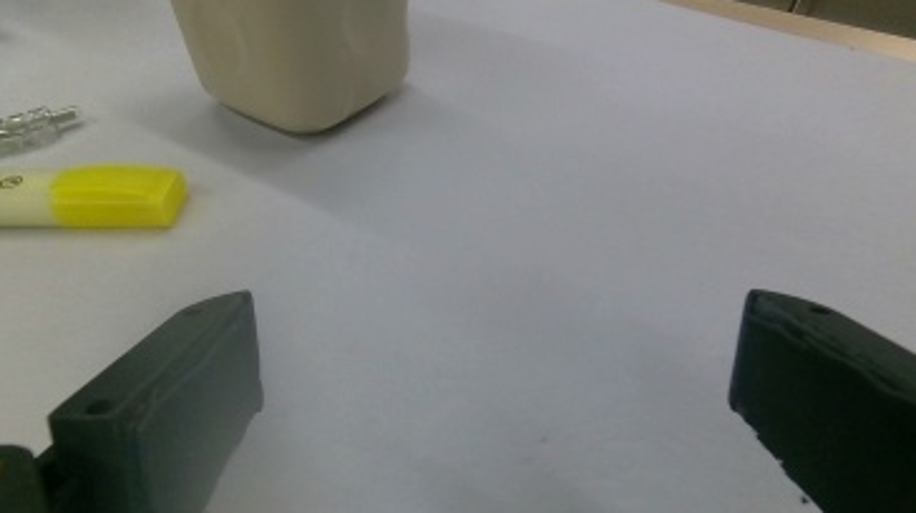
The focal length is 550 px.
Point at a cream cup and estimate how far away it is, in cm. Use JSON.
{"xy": [293, 46], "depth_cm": 20.6}
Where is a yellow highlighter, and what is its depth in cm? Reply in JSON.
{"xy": [49, 194], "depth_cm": 19.1}
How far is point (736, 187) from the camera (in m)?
0.216
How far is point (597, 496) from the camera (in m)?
0.131
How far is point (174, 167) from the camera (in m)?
0.225
